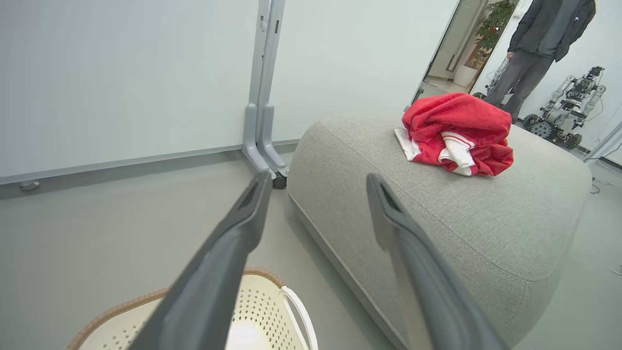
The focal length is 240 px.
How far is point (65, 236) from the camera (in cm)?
51.3
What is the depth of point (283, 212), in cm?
75.0
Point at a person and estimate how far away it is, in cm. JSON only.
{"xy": [539, 43], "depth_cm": 201.9}
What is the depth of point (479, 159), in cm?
43.8
